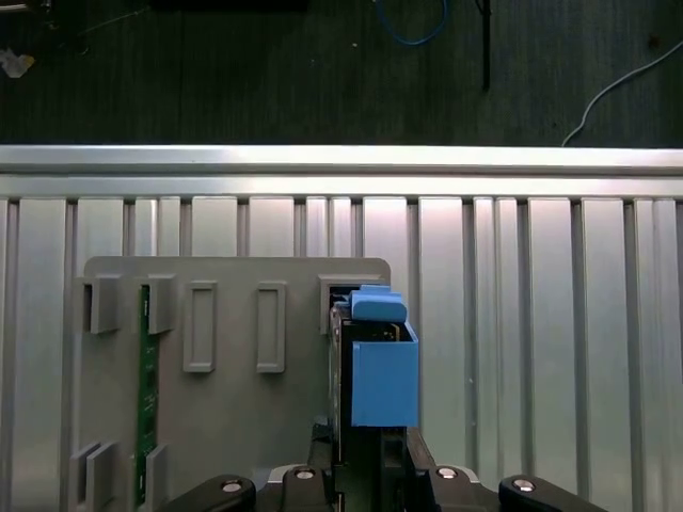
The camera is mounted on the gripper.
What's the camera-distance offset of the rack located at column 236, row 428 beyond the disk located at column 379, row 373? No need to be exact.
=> 158 mm.
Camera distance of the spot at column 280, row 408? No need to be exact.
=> 281 mm.
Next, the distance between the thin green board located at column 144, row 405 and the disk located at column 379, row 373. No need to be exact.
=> 200 mm.
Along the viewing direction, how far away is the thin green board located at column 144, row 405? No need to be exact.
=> 260 mm.
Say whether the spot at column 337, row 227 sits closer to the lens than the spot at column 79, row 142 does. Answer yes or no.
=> Yes.
